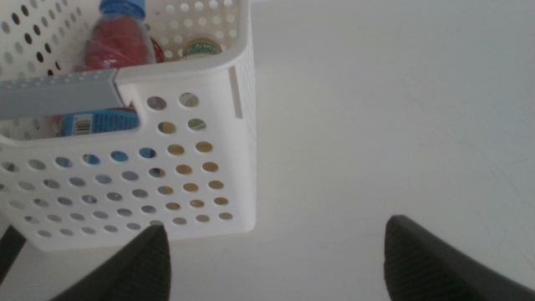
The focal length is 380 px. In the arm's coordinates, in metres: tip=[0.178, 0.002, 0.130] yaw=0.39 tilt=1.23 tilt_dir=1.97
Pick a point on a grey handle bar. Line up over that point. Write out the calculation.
Grey handle bar: pixel (54, 92)
Spot straight below the gripper: below the picture
Offset right in the picture ≈ -0.101 m
Offset up in the picture ≈ 0.081 m
Picture right, in the arm's axes = (cos(yaw), sin(yaw)) = (cos(0.39), sin(0.39)) = (0.925, 0.380)
Picture up, in the arm's axes = (-sin(yaw), cos(yaw)) = (-0.380, 0.925)
Move = offset right * picture right + offset up * picture up = -0.101 * (0.925, 0.380) + 0.081 * (-0.380, 0.925) = (-0.124, 0.037) m
Goal = tip + move = (0.178, 0.002) + (-0.124, 0.037) = (0.054, 0.039) m
Length of the move = sqrt((-0.124)^2 + 0.037^2) = 0.129 m
Lined up before the move (within 0.02 m)? 0.129 >= 0.02, so no
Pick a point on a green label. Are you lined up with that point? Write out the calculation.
Green label: pixel (201, 48)
Spot straight below the gripper: below the picture
Offset right in the picture ≈ -0.068 m
Offset up in the picture ≈ 0.271 m
Picture right, in the arm's axes = (cos(yaw), sin(yaw)) = (cos(0.39), sin(0.39)) = (0.925, 0.380)
Picture up, in the arm's axes = (-sin(yaw), cos(yaw)) = (-0.380, 0.925)
Move = offset right * picture right + offset up * picture up = -0.068 * (0.925, 0.380) + 0.271 * (-0.380, 0.925) = (-0.166, 0.225) m
Goal = tip + move = (0.178, 0.002) + (-0.166, 0.225) = (0.012, 0.227) m
Length of the move = sqrt((-0.166)^2 + 0.225^2) = 0.280 m
Lined up (within 0.02 m)? 0.280 >= 0.02, so no
